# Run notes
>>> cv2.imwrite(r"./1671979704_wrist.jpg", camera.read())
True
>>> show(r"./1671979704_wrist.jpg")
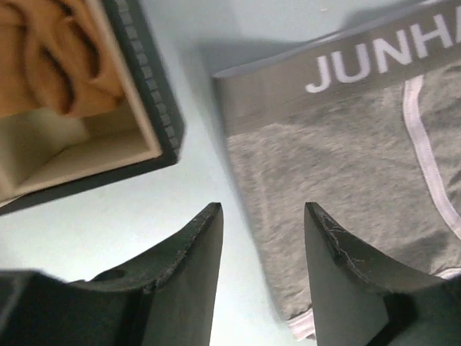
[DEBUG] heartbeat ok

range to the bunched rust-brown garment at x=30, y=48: 12.0 cm
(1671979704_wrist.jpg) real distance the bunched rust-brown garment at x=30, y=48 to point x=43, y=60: 0.5 cm
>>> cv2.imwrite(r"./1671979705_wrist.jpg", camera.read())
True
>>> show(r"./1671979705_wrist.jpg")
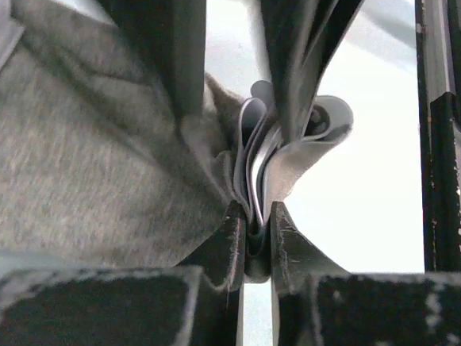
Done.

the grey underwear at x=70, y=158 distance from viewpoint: 15.1 cm
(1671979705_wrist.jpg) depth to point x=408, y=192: 22.5 cm
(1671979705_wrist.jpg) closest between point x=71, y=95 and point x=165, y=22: Point x=165, y=22
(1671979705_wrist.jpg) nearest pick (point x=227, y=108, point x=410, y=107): Point x=227, y=108
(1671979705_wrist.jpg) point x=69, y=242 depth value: 14.3 cm
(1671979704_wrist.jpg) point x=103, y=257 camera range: 21.6 cm
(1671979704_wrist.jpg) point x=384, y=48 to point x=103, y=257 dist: 20.1 cm
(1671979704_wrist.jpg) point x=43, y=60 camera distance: 12.3 cm
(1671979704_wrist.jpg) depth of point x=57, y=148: 16.7 cm
